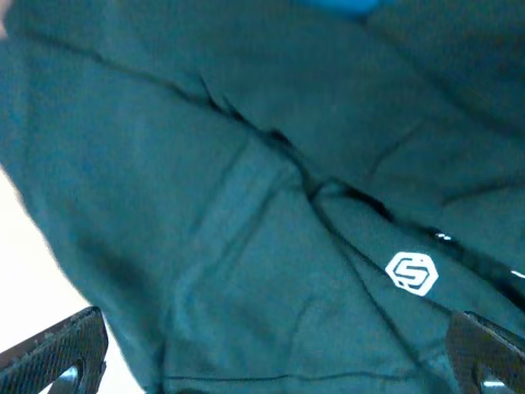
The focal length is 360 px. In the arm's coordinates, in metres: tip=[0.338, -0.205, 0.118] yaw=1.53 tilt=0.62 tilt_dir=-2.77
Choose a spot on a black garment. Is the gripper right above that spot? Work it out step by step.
Black garment: at (247, 143)
Where the gripper would land: (335, 286)
Error right in the image ≈ -0.050 m
Error up in the image ≈ 0.081 m
Image right, in the arm's axes = (cos(yaw), sin(yaw)) = (cos(1.53), sin(1.53)) = (0.041, 0.999)
Image up, in the arm's axes = (-sin(yaw), cos(yaw)) = (-0.999, 0.041)
Move = error right × image right + error up × image up = -0.050 × (0.041, 0.999) + 0.081 × (-0.999, 0.041) = (-0.083, -0.047) m
New position = tip + move = (0.338, -0.205) + (-0.083, -0.047) = (0.255, -0.252) m
Length of the move = √((-0.083)² + (-0.047)²) = 0.095 m
Lined up (within 0.02 m)? 0.095 ≥ 0.02, so no
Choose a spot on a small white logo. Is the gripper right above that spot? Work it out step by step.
Small white logo: at (410, 269)
Where the gripper would land: (335, 286)
Error right in the image ≈ 0.038 m
Error up in the image ≈ 0.010 m
Image right, in the arm's axes = (cos(yaw), sin(yaw)) = (cos(1.53), sin(1.53)) = (0.041, 0.999)
Image up, in the arm's axes = (-sin(yaw), cos(yaw)) = (-0.999, 0.041)
Move = error right × image right + error up × image up = 0.038 × (0.041, 0.999) + 0.010 × (-0.999, 0.041) = (-0.008, 0.038) m
New position = tip + move = (0.338, -0.205) + (-0.008, 0.038) = (0.330, -0.167) m
Length of the move = √((-0.008)² + 0.038²) = 0.039 m
Lined up (within 0.02 m)? 0.039 ≥ 0.02, so no
